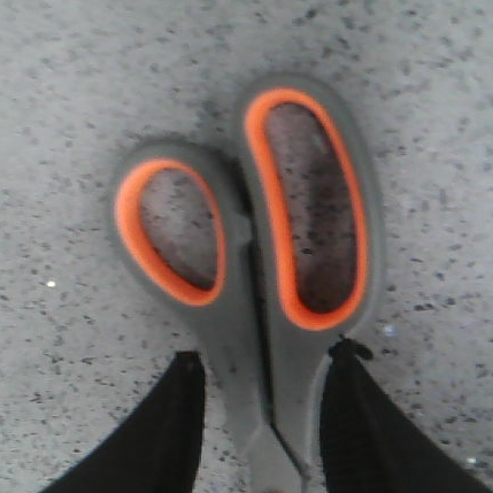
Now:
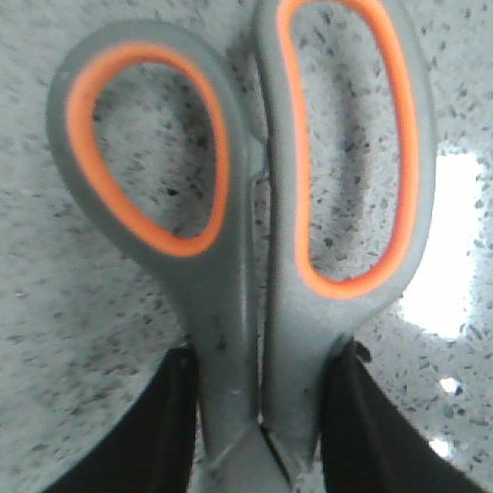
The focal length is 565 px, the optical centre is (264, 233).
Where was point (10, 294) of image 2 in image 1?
[79, 322]
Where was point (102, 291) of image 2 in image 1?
[156, 316]
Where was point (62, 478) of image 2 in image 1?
on the gripper
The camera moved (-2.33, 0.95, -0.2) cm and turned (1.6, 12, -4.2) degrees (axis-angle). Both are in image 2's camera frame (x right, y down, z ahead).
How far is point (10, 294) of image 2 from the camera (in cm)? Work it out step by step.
Same point in image 1: (79, 322)
Lens distortion: small
With the camera's turn undone = (79, 322) rotated by (-1.6, -12, 4.2) degrees = (-73, 328)
Shift in x = -73 - 10 = -83 px
Pixels from centre = -73 - 264 = -337 px
Depth = (focal length * move right - pixels from centre * move ahead) / shift = (565 * (-2.33) - (-337) * (-0.2)) / (-83) = (-1316.45 - 67.4) / (-83) = -1383.85 / (-83) = 16.7 cm
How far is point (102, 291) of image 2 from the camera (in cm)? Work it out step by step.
Same point in image 1: (156, 316)
Lens distortion: small
With the camera's turn undone = (156, 316) rotated by (-1.6, -12, 4.2) degrees = (19, 325)
Shift in x = 19 - 102 = -83 px
Pixels from centre = 19 - 264 = -245 px
Depth = (focal length * move right - pixels from centre * move ahead) / shift = (565 * (-2.33) - (-245) * (-0.2)) / (-83) = (-1316.45 - 49) / (-83) = -1365.45 / (-83) = 16.5 cm
